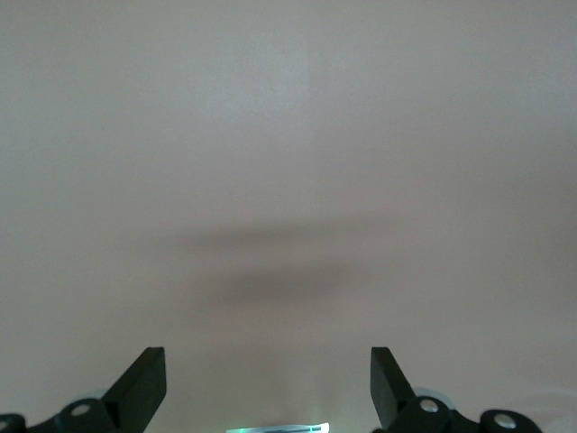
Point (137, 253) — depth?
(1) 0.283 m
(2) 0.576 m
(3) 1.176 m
2
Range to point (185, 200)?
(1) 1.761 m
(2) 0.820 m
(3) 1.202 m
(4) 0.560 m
4
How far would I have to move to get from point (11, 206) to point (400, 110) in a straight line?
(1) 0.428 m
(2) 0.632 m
2
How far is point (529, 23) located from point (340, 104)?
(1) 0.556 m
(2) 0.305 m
2
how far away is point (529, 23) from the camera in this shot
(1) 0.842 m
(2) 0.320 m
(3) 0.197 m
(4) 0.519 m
4
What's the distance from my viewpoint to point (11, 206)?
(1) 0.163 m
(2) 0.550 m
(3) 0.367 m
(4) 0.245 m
2
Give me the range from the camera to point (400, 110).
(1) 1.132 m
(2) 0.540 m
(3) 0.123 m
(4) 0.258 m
2
